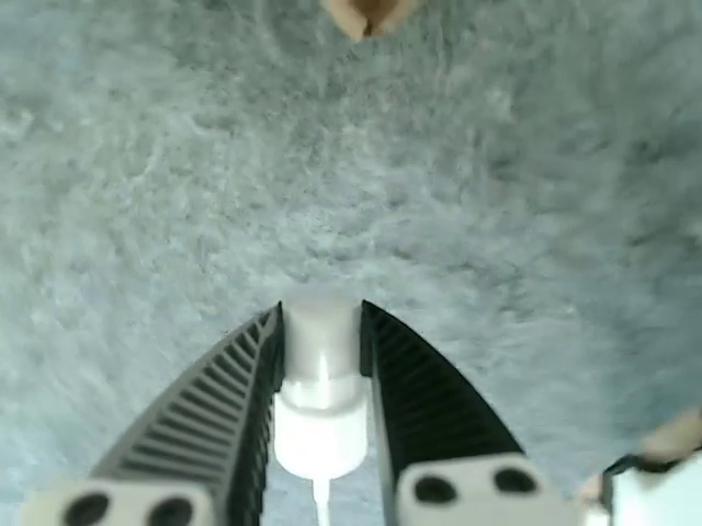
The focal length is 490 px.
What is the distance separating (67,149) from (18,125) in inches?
0.85

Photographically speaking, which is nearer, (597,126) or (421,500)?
(421,500)

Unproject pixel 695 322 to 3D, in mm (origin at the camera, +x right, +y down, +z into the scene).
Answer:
(148, 24, 211)

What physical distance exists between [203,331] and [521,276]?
149mm

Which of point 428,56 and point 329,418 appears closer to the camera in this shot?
point 329,418

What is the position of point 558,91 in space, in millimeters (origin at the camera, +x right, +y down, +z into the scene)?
(72, -60, 170)

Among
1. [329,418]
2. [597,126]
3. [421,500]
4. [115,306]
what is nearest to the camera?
[421,500]

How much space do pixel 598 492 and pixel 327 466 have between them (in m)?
0.174

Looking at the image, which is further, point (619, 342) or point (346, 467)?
point (619, 342)

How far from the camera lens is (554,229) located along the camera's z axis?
0.192 meters

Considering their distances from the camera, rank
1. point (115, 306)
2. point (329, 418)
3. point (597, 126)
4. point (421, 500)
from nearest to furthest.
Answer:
1. point (421, 500)
2. point (329, 418)
3. point (597, 126)
4. point (115, 306)

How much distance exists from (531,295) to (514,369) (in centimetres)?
4.0

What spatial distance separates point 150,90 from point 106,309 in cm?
10.8

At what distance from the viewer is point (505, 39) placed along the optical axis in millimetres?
170

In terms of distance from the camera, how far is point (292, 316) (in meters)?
0.127

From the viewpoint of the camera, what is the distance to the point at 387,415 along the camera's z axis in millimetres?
94

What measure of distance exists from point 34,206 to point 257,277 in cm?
10.3

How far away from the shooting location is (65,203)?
0.219 metres

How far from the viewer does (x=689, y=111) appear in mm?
172

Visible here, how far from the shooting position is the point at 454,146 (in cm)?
18.9

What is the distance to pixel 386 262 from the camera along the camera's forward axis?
8.39 inches

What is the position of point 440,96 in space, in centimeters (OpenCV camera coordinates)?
(3.4, -6.2, 18.2)

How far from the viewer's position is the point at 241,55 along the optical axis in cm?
18.6
